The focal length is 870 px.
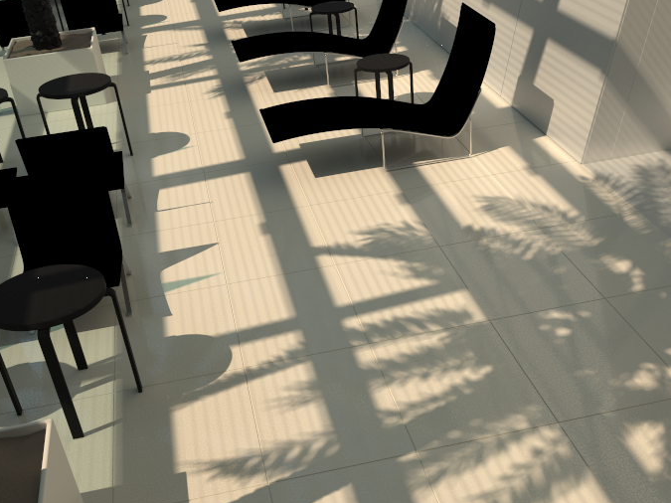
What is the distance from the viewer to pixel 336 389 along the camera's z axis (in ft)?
17.0

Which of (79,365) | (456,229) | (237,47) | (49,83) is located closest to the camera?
(79,365)

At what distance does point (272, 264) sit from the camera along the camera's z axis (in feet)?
22.0

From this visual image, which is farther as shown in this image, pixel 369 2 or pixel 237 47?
pixel 369 2

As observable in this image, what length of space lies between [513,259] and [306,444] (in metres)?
2.44

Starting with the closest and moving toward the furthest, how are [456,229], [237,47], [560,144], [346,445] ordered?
[346,445] < [456,229] < [560,144] < [237,47]

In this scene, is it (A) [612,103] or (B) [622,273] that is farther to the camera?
(A) [612,103]

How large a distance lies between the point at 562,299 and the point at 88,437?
3.19m

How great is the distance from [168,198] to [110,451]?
355 centimetres

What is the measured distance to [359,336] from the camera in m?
5.69

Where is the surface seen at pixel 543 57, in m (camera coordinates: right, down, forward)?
(2.01, -1.85, 8.67)

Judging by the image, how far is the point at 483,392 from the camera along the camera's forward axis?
503 centimetres

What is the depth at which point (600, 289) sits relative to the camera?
5.93 meters

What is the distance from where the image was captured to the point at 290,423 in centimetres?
493

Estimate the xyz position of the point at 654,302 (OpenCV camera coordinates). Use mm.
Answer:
(2122, 339, 5719)

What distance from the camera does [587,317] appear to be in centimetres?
563

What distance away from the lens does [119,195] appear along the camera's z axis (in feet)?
26.9

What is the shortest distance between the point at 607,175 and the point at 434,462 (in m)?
3.98

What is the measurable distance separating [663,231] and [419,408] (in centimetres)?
279

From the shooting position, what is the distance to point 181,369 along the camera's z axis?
555 cm

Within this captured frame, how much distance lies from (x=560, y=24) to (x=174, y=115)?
4.28 m

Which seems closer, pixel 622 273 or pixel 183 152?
pixel 622 273

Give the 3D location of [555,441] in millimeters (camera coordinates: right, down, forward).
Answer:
(1192, 1025, 4573)
